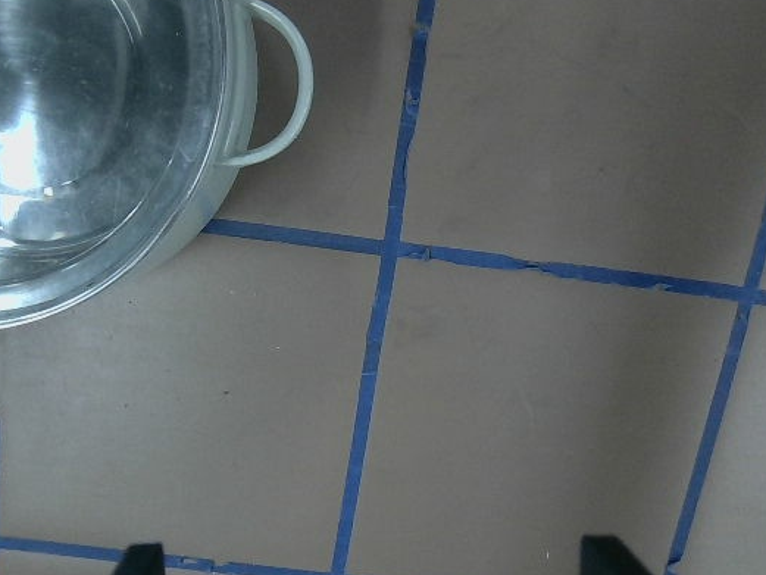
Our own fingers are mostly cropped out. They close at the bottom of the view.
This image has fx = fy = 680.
Describe the move, relative to the hand, that would put the fingertips at the lid near (36, 97). Move 0.16 meters left, 0.14 meters up and 0.22 meters forward.
